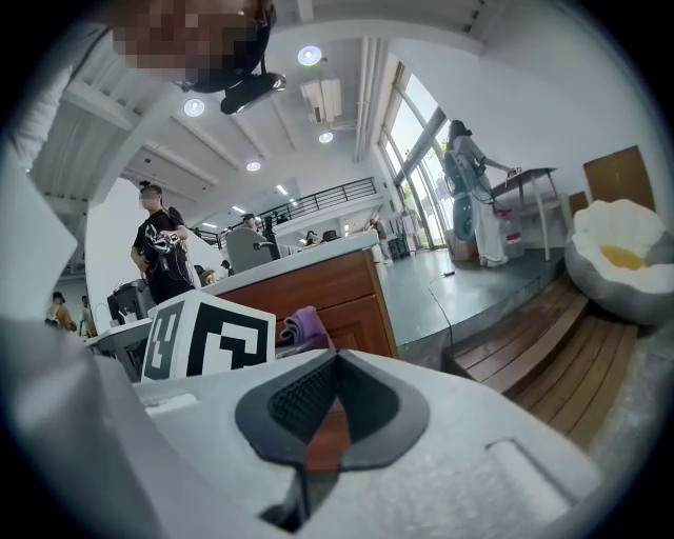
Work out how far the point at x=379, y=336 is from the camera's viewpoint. Looks like 25.4 cm.
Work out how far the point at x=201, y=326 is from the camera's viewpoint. Looks like 8.0 cm.
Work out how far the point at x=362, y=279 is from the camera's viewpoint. Looks like 25.4 cm.
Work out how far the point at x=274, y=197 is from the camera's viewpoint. Looks like 588.5 cm.
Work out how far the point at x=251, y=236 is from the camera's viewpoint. Looks like 83.3 cm.
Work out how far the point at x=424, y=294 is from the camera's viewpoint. Looks like 126.5 cm.
